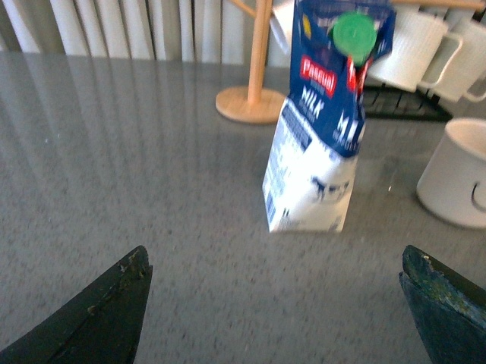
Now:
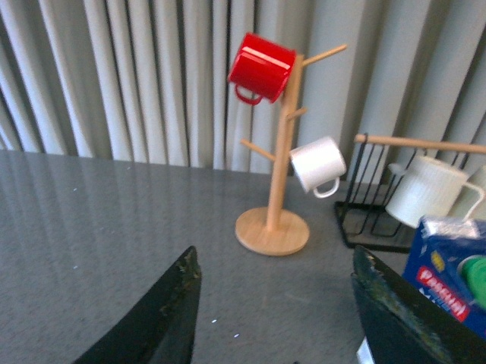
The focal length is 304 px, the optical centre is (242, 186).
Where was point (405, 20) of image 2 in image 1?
out of view
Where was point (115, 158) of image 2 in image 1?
[68, 54]
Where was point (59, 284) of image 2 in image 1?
[30, 155]
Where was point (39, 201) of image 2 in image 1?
out of view
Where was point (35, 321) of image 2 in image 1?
[11, 184]
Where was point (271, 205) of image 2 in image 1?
[253, 73]
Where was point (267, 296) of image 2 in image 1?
[257, 153]
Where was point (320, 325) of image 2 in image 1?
hidden
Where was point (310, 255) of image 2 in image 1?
hidden
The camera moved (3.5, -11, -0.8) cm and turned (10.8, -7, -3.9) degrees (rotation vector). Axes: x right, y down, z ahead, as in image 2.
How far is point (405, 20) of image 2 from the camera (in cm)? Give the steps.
Match in image 1: out of view, so can't triangulate
Depth by eye ≈ 52.7 cm
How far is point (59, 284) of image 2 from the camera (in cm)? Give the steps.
Match in image 1: (30, 155)
Lens distortion: small
With the camera's turn undone = (30, 155) rotated by (-10.8, 7, 3.9) degrees = (83, 201)
Parallax in y = 201 - 284 = -83 px
Pixels from centre = 201 - 186 = 15 px
Depth = (focal length * move down - pixels from centre * move ahead) / parallax = (304 * (-11) - 15 * (-0.8)) / (-83) = (-3344 - (-12)) / (-83) = -3332 / (-83) = 40.1 cm
